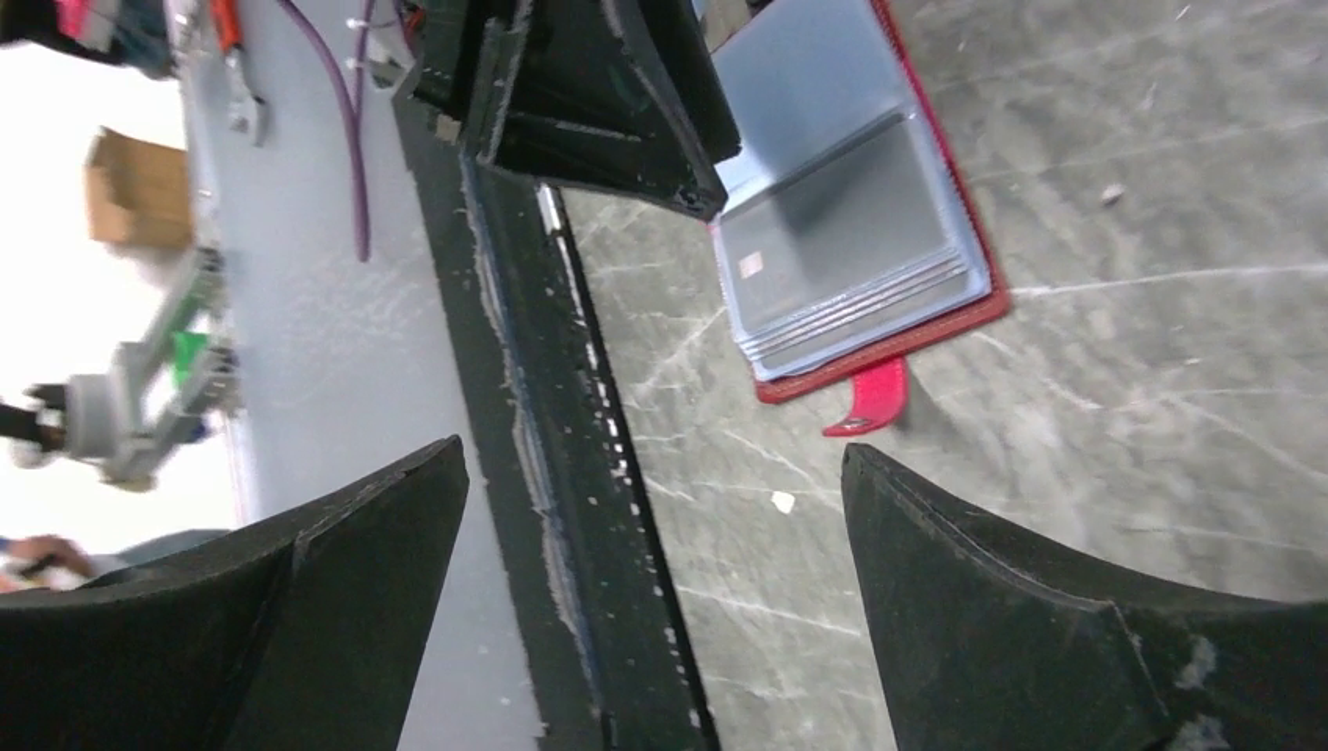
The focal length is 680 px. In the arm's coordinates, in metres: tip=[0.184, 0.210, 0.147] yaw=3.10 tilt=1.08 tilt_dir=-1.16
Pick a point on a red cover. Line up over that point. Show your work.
Red cover: pixel (984, 309)
Going straight down, the gripper lands at: (894, 436)
Offset right in the picture ≈ 0.033 m
Offset up in the picture ≈ 0.044 m
Picture right, in the arm's axes = (cos(yaw), sin(yaw)) = (cos(3.10), sin(3.10)) = (-0.999, 0.042)
Picture up, in the arm's axes = (-sin(yaw), cos(yaw)) = (-0.042, -0.999)
Move = offset right × picture right + offset up × picture up = 0.033 × (-0.999, 0.042) + 0.044 × (-0.042, -0.999) = (-0.035, -0.043) m
Target = tip + move = (0.184, 0.210) + (-0.035, -0.043) = (0.149, 0.167) m
Distance to move = √((-0.035)² + (-0.043)²) = 0.055 m
Lined up before moving (within 0.02 m)? 0.055 ≥ 0.02, so no
